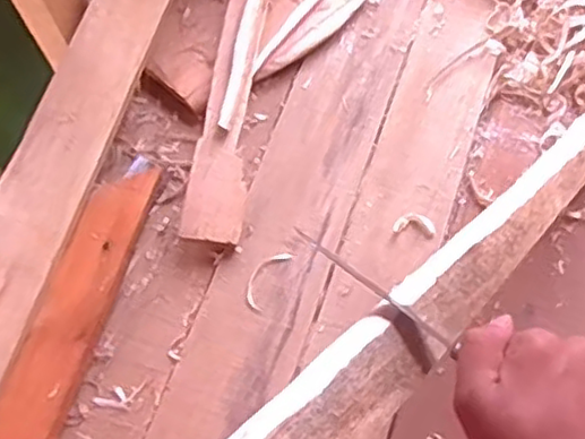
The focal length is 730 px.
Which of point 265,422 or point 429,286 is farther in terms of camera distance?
point 429,286

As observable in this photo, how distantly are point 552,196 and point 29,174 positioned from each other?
0.406 m

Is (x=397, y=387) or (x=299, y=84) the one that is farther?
(x=299, y=84)

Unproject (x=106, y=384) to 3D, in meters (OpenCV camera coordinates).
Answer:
(-0.141, 0.128, 0.589)

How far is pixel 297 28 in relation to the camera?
689 mm

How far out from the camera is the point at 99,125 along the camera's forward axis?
2.008 ft

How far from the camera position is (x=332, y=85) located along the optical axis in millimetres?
681

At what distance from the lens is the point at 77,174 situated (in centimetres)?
59.7

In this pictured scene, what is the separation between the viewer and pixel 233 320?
60.4cm

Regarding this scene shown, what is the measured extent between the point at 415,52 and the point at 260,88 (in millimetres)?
153

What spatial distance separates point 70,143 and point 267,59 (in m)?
0.189

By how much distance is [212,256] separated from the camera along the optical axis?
62.3 centimetres

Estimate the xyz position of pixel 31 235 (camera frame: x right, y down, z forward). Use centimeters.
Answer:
(-19.4, 1.2, 58.0)

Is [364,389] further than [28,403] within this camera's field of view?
No

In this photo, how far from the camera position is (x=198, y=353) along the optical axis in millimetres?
596

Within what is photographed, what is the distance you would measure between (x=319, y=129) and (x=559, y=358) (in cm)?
35.4

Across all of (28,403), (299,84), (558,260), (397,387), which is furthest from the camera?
(299,84)

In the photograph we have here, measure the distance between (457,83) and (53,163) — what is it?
358 mm

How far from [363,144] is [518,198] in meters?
0.180

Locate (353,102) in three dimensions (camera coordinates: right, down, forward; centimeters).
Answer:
(5.8, -10.9, 67.6)

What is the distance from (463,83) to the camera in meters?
0.674

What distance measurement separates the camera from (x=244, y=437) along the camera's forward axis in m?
0.346

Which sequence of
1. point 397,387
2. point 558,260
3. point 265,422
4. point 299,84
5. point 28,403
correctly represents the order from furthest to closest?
point 299,84
point 558,260
point 28,403
point 397,387
point 265,422
